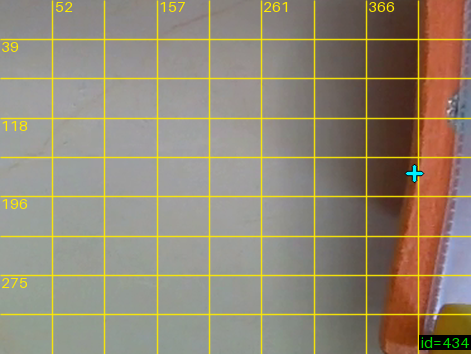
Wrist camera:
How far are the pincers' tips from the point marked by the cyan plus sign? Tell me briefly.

The gap is 53 mm.

